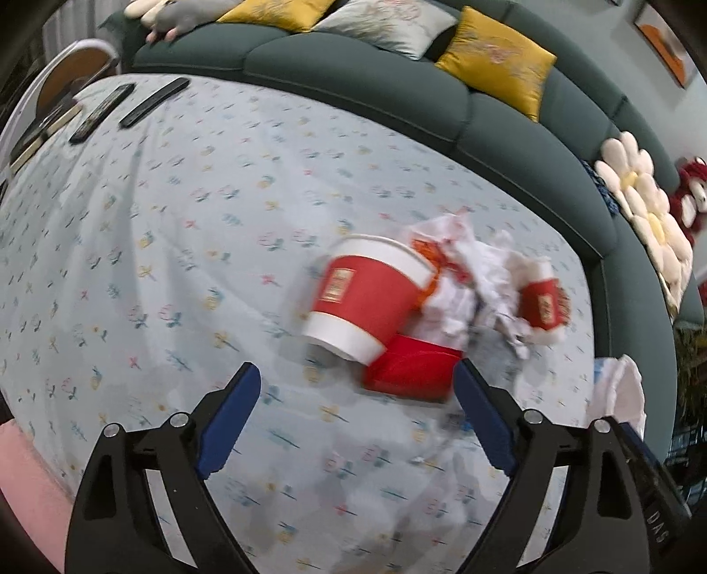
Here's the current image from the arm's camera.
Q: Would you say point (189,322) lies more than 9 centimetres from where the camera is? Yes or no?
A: yes
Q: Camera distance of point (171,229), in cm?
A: 21.0 centimetres
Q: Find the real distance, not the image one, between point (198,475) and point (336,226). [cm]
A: 23.4 centimetres
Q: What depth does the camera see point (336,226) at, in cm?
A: 25.7 centimetres
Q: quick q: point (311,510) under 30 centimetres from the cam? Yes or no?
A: yes
